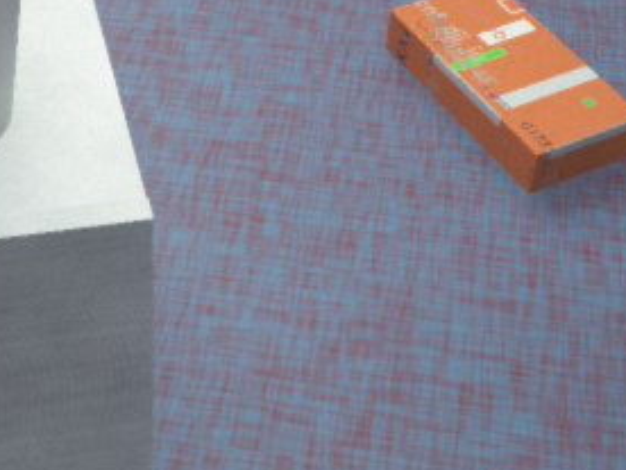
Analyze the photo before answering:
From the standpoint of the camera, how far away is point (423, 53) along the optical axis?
3.744 ft

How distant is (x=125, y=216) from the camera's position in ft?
1.87

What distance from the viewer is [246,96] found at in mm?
1136

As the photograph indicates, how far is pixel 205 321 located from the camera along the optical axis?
3.214ft

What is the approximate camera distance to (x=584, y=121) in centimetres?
108.5
